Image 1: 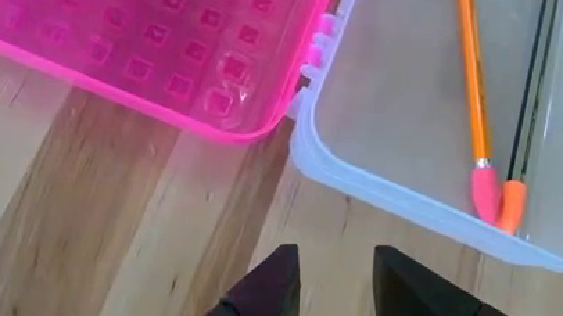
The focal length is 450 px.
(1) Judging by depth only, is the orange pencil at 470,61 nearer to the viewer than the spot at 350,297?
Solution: no
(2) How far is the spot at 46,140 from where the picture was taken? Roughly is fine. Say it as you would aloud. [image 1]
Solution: one hundred seventy millimetres
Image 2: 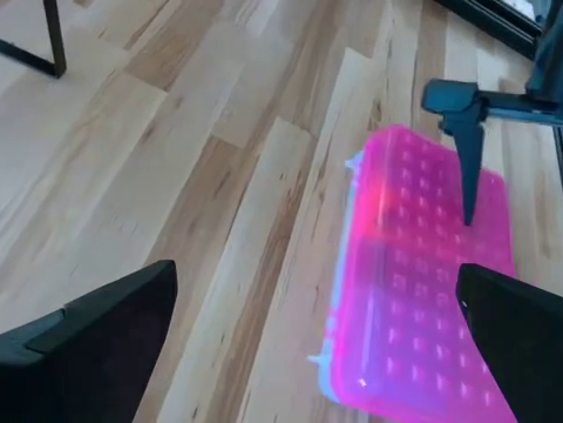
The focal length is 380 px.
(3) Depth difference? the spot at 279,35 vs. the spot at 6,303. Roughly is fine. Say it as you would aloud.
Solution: one hundred eighty millimetres
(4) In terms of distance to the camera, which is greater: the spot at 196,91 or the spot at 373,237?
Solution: the spot at 196,91
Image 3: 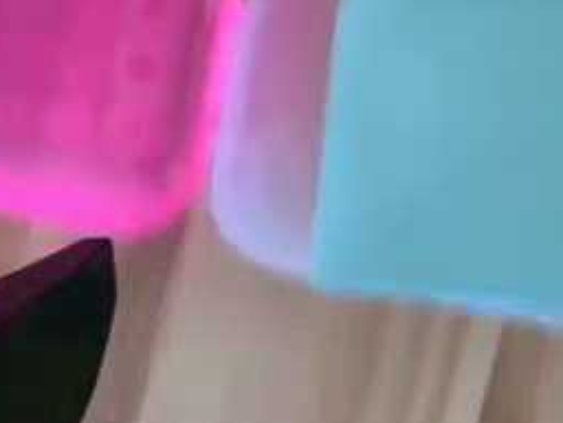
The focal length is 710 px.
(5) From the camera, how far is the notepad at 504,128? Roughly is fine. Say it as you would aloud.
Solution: one hundred forty-two millimetres
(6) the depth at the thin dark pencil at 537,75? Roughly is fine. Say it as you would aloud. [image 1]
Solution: two hundred twenty-eight millimetres
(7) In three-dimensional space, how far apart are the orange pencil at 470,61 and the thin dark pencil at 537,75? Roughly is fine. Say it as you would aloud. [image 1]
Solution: forty-two millimetres
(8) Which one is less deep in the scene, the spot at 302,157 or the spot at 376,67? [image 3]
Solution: the spot at 376,67
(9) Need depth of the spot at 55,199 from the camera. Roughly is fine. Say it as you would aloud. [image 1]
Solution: one hundred sixty-five millimetres
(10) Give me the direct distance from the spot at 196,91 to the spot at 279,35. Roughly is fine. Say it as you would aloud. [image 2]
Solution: one hundred twenty-seven millimetres
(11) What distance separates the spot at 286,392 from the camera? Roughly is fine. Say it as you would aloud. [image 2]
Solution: two hundred forty-two millimetres
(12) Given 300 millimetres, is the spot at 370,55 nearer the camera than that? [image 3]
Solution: yes
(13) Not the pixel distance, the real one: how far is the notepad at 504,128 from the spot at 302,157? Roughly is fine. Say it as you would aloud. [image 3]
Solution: fifty-seven millimetres
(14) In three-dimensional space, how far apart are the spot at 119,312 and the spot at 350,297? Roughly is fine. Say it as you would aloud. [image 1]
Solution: eighty-eight millimetres
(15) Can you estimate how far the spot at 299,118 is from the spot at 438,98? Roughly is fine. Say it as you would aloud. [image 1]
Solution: ninety-one millimetres
